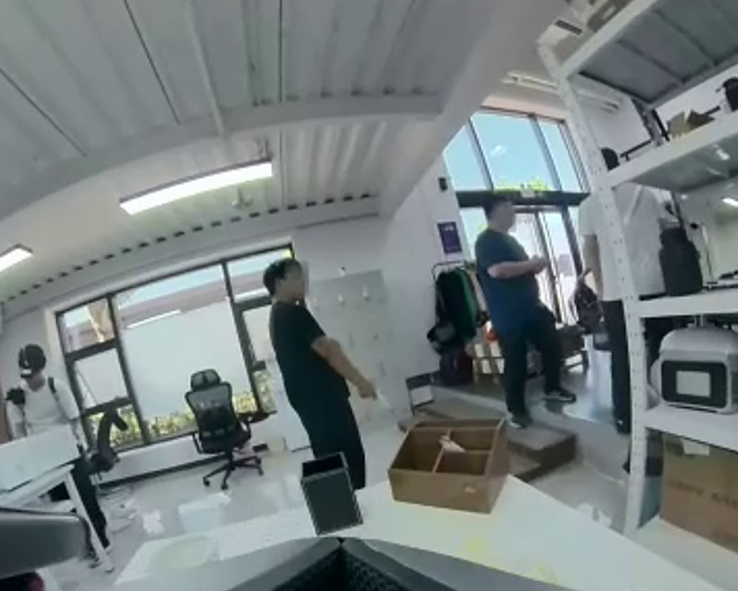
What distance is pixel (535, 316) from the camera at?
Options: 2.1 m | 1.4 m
2.1 m
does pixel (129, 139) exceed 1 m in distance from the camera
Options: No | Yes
Yes
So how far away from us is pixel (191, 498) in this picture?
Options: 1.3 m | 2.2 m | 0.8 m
2.2 m
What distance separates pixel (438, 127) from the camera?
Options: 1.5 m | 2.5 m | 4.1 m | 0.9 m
2.5 m
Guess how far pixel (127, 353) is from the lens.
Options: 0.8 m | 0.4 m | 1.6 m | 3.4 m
3.4 m
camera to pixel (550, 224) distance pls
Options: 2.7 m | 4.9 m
4.9 m
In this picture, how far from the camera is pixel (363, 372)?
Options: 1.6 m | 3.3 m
3.3 m
